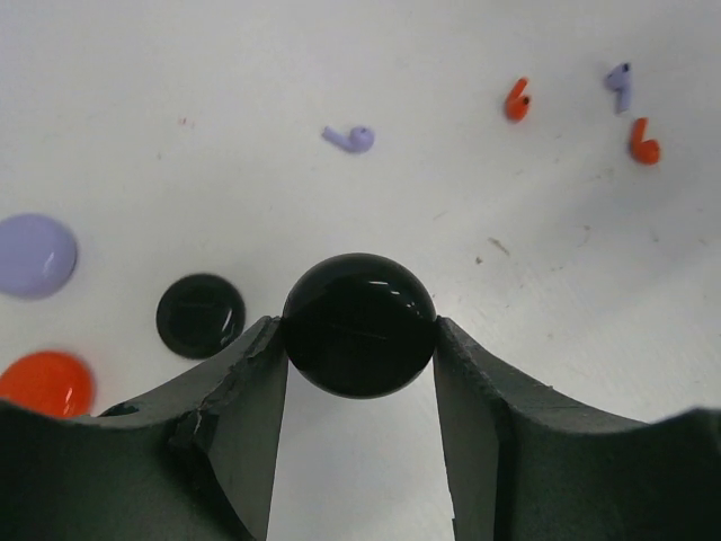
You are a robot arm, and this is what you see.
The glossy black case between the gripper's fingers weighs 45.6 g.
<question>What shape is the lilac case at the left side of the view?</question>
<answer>Rounded, like a smooth pebble</answer>
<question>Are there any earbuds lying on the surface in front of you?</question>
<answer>Yes, there are lilac and orange-red earbuds lying on the surface.</answer>
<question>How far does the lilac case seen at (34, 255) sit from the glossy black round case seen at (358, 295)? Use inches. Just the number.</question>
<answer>8.7</answer>
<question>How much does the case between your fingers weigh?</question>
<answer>The case between my fingers weighs 45.6 g.</answer>
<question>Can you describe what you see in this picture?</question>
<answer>A dark gripper holds a glossy black rounded case above a whitish surface, with black, lilac and orange-red cases on the left and small lilac and orange-red earbuds farther away.</answer>
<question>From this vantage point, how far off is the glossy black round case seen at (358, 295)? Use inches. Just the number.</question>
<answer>5.0</answer>
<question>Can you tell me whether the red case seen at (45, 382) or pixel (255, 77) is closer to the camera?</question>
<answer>red case seen at (45, 382)</answer>
